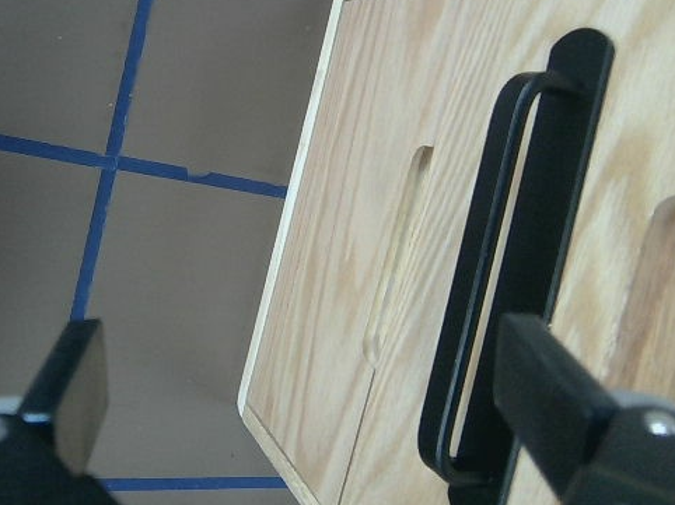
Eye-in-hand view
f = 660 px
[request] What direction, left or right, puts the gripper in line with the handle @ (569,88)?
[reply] Right, I think.
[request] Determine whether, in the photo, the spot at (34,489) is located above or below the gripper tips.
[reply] The spot at (34,489) appears below the gripper tips in the photo.
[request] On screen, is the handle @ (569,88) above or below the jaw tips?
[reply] In the picture, the handle @ (569,88) is above the jaw tips.
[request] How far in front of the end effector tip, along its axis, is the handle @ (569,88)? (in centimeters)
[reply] 9.9 cm or so.
